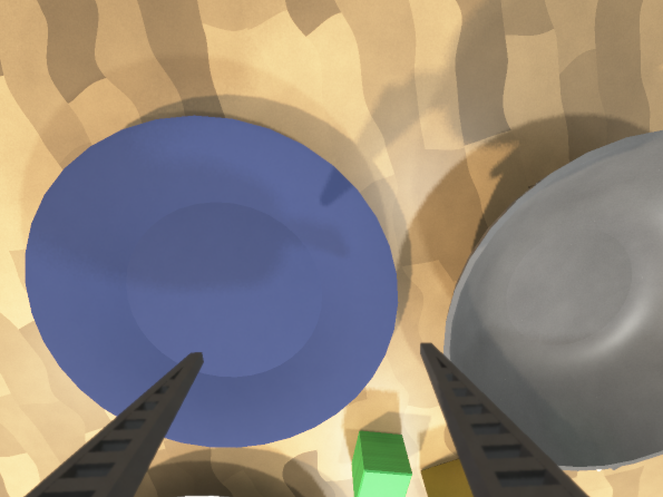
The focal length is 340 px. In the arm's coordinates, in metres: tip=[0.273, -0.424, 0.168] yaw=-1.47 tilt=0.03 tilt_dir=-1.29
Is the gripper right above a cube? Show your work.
Cube: pixel (380, 470)
Spot straight below the gripper: (316, 267)
Gap right in the image: about 0.033 m
Gap up in the image: about -0.125 m
Image right, in the arm's axes = (cos(yaw), sin(yaw)) = (cos(-1.47), sin(-1.47)) = (0.101, -0.995)
Image up, in the arm's axes = (-sin(yaw), cos(yaw)) = (0.995, 0.101)
Move = gap right * image right + gap up * image up = 0.033 * (0.101, -0.995) + (-0.125) * (0.995, 0.101) = (-0.121, -0.045) m
Target = tip + move = (0.273, -0.424) + (-0.121, -0.045) = (0.152, -0.469) m
Distance to move = sqrt((-0.121)^2 + (-0.045)^2) = 0.129 m
Lined up (within 0.02 m)? 0.129 >= 0.02, so no
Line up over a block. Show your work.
Block: pixel (448, 489)
Spot straight below the gripper: (316, 267)
Gap right in the image: about 0.080 m
Gap up in the image: about -0.159 m
Image right, in the arm's axes = (cos(yaw), sin(yaw)) = (cos(-1.47), sin(-1.47)) = (0.101, -0.995)
Image up, in the arm's axes = (-sin(yaw), cos(yaw)) = (0.995, 0.101)
Move = gap right * image right + gap up * image up = 0.080 * (0.101, -0.995) + (-0.159) * (0.995, 0.101) = (-0.150, -0.096) m
Target = tip + move = (0.273, -0.424) + (-0.150, -0.096) = (0.123, -0.520) m
Distance to move = sqrt((-0.150)^2 + (-0.096)^2) = 0.178 m
Already lined up (within 0.02 m)? 0.178 >= 0.02, so no
